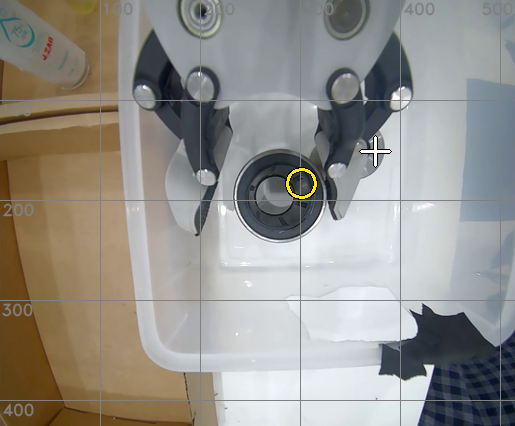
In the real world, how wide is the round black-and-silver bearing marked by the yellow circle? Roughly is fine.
roughly 0.05 m
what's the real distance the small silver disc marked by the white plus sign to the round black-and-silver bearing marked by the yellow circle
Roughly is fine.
roughly 0.06 m
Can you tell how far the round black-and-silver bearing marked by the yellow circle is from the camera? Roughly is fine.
roughly 0.11 m
